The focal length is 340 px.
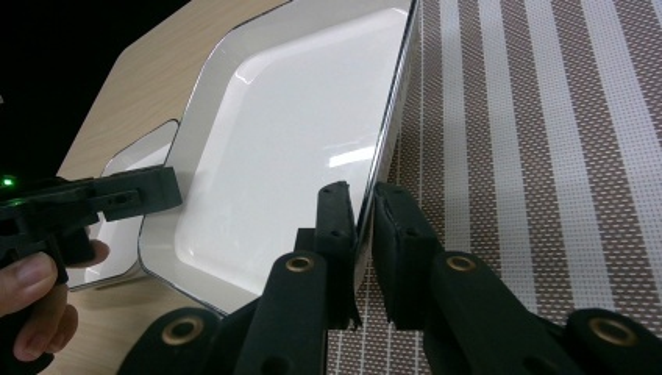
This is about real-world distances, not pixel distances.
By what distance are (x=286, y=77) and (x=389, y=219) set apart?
13.9cm

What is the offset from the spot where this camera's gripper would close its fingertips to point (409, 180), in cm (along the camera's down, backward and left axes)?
(-1.0, -6.7, -3.3)

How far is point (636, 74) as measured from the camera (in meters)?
0.14

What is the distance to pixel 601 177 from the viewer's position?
0.431ft

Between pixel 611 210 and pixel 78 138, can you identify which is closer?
pixel 611 210

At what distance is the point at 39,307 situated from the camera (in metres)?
0.20

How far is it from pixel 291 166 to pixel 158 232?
8.9 centimetres

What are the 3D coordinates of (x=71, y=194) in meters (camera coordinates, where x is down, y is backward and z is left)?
(0.004, -0.168, 0.129)

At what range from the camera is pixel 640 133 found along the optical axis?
130 millimetres

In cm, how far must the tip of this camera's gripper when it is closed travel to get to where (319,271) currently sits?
4.7

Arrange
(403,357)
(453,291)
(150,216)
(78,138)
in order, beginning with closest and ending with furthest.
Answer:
1. (453,291)
2. (403,357)
3. (150,216)
4. (78,138)

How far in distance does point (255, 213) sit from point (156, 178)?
61 mm

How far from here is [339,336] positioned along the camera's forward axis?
16.5 cm

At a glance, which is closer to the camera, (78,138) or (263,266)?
(263,266)

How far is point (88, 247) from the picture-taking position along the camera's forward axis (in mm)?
204

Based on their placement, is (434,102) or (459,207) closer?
(459,207)

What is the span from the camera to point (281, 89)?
0.19 meters

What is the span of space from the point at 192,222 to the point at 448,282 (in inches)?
6.48

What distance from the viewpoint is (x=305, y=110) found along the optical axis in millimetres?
177

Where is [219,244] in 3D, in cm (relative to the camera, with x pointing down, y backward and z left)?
(3.0, -17.7, 5.8)

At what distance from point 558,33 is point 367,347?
0.18 m

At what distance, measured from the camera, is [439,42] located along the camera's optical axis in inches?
8.20

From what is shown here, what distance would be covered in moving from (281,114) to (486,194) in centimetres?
11.1

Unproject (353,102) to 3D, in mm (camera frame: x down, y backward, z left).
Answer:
(-41, -163, -11)

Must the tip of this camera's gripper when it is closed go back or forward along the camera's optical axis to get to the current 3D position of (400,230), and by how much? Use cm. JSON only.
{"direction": "back", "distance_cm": 3.7}

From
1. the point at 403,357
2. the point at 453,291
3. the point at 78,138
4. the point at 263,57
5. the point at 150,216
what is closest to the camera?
the point at 453,291

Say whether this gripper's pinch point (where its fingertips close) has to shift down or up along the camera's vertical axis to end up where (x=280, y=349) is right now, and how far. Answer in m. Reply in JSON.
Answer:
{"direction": "down", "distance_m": 0.017}
